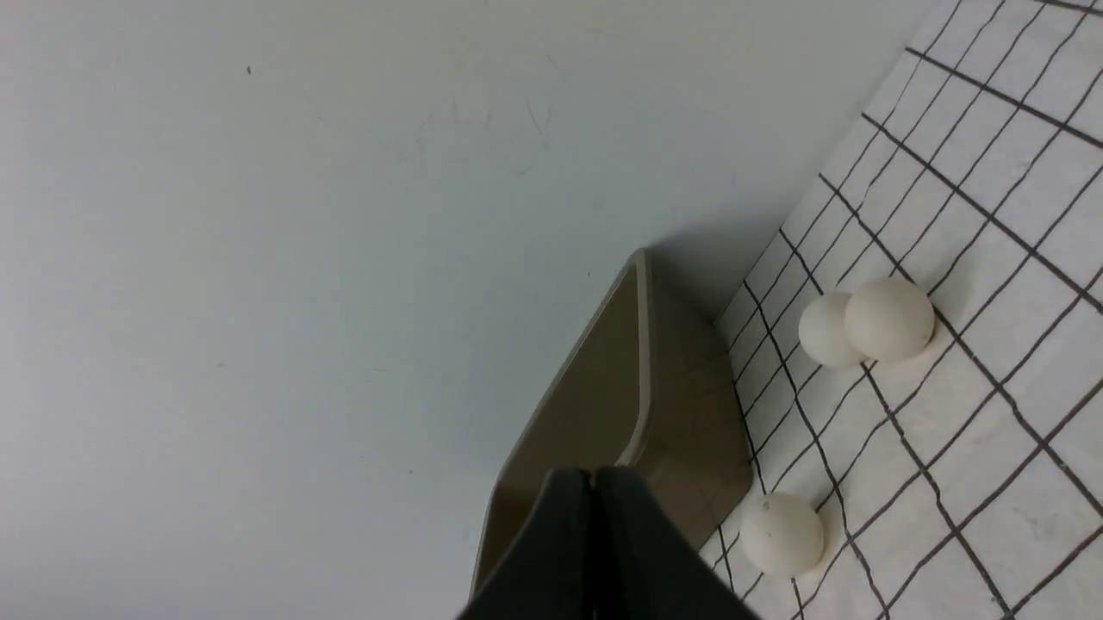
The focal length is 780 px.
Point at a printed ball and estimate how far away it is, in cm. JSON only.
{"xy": [782, 526], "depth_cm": 38.7}
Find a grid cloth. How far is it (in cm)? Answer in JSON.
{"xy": [936, 449], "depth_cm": 34.8}
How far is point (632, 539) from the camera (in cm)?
9.1
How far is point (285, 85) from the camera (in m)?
0.56
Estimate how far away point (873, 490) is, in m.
0.38
